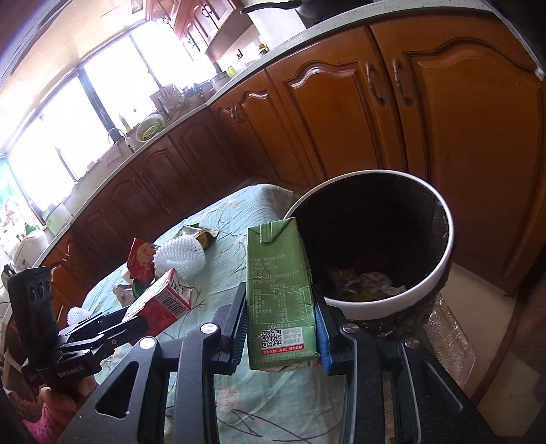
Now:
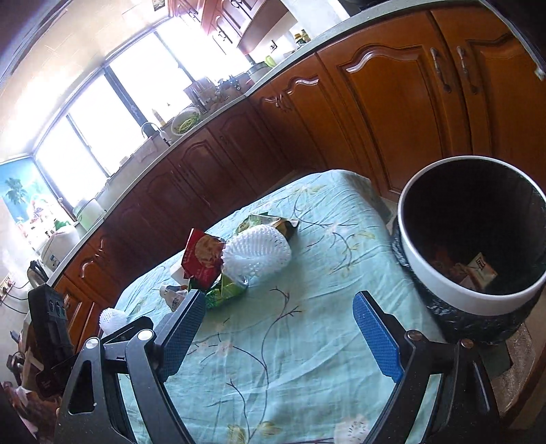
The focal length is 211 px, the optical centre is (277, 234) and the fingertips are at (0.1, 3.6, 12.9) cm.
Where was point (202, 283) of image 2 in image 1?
[142, 282]
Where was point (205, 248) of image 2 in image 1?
[144, 254]
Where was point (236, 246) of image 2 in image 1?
[163, 253]
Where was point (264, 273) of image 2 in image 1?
[186, 274]
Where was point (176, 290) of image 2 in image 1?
[124, 288]
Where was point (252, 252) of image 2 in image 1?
[174, 257]
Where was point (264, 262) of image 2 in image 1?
[185, 266]
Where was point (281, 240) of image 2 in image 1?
[197, 248]
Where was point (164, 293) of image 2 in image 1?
[115, 290]
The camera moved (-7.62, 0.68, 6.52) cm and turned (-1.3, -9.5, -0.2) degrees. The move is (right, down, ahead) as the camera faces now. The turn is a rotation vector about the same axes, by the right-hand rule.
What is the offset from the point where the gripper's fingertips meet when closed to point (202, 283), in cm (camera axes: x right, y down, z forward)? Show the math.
In image 1: (142, 282)
Lens distortion: too large to triangulate
Estimated depth: about 27.5 cm
Right of the camera: about -10.5 cm
Down from the camera: about 6.8 cm
Offset = (right, down, depth) - fingertips = (-10.5, 6.8, 27.5) - (0.1, 3.6, 12.9) = (-10.6, 3.2, 14.6) cm
Would closing now pinch that exact spot? no
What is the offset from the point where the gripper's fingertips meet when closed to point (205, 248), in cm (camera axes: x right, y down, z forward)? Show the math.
In image 1: (144, 254)
Lens distortion: too large to triangulate
Estimated depth: about 28.1 cm
Right of the camera: about -9.9 cm
Down from the camera: about 2.0 cm
Offset = (right, down, depth) - fingertips = (-9.9, 2.0, 28.1) - (0.1, 3.6, 12.9) = (-10.0, -1.6, 15.2) cm
Would closing now pinch that exact spot? no
